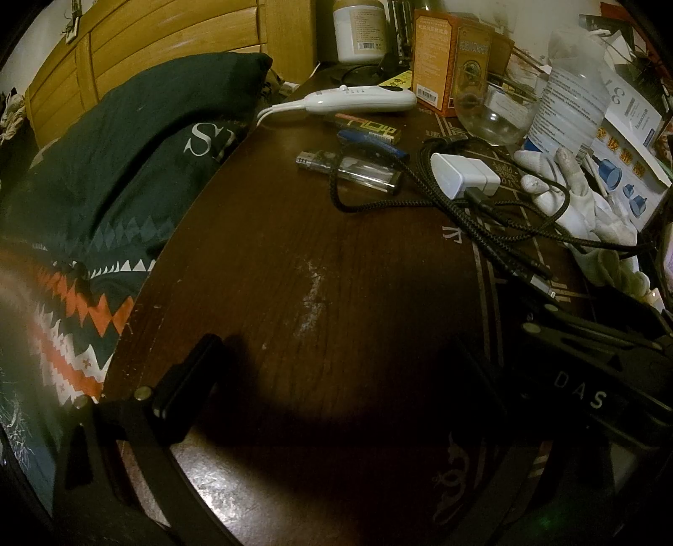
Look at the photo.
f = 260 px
How much distance separates the camera from the tabletop at (260, 259)? Roughly is fine. Tell me briefly. -> The camera is 140 millimeters from the tabletop at (260, 259).
is the camera less than 90 millimeters away from the dark green garment at (126, 168) -> No.
From the camera's point of view, which is nearer: the surface at (189, 132) or the surface at (411, 334)? Tell me briefly. -> The surface at (411, 334) is nearer.
From the camera's point of view, which is nearer: the surface at (218, 178) or the surface at (205, 168)? Tell me briefly. -> Going with the surface at (218, 178).
Find the depth of the surface at (245, 118). Roughly is fine. Tell me briefly. -> It's 283 millimeters away.
Range to the surface at (354, 74)? Roughly is fine. Tell me briefly. -> About 339 millimeters.
How far apart, point to point, are the dark green garment at (126, 168) and the surface at (245, 118)? Roughly is fine. Tell me briefly. -> roughly 165 millimeters
